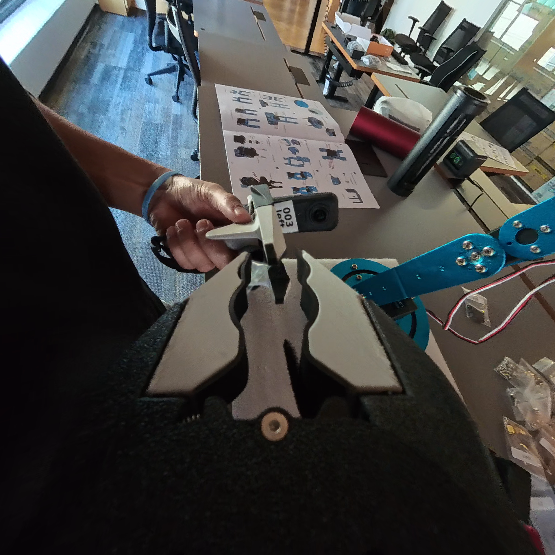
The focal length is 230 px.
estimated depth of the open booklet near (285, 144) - 49.3 cm
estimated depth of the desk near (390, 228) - 43.7 cm
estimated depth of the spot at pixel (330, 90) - 314.3 cm
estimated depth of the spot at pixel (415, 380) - 6.5 cm
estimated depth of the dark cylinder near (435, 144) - 41.3 cm
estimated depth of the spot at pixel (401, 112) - 59.4 cm
